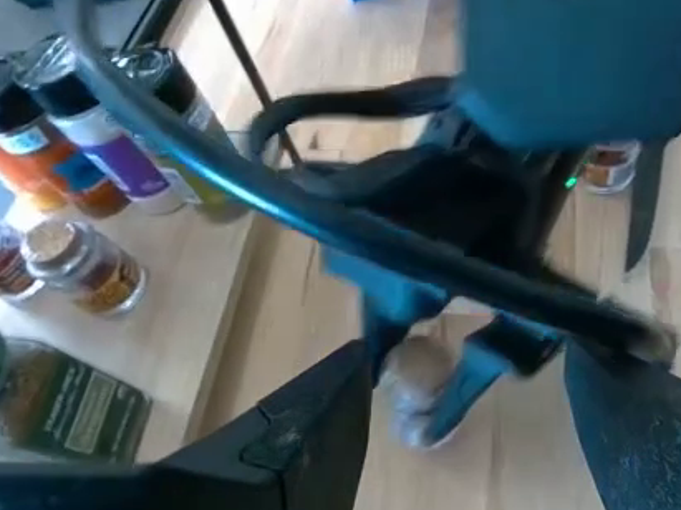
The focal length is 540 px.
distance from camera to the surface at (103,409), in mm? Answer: 269 mm
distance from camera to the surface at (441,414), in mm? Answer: 235 mm
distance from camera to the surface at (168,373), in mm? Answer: 311 mm
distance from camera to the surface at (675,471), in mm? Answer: 62 mm
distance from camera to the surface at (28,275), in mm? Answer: 361 mm
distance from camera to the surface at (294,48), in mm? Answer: 510 mm
